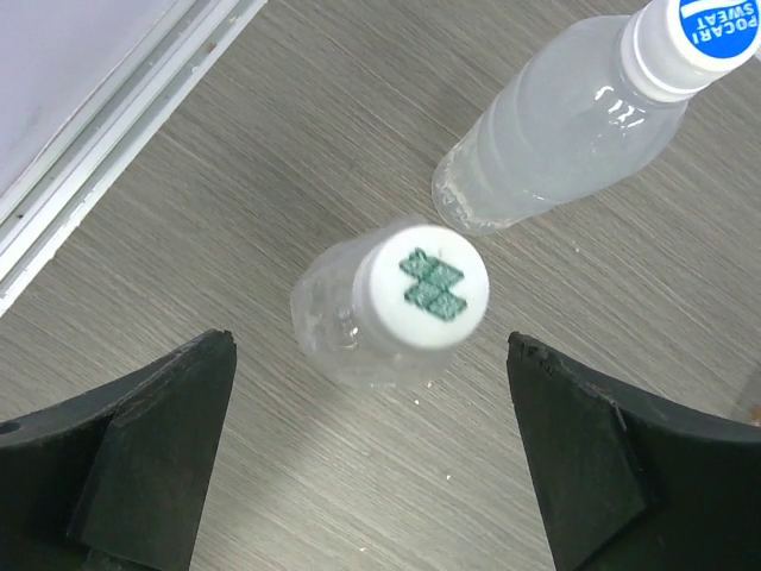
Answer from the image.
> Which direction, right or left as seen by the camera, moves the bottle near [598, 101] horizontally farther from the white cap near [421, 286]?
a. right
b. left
a. right
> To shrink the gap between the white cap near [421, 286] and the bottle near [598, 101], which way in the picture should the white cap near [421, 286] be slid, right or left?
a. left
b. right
b. right
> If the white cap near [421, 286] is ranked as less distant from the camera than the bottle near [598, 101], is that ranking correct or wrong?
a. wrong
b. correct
b. correct
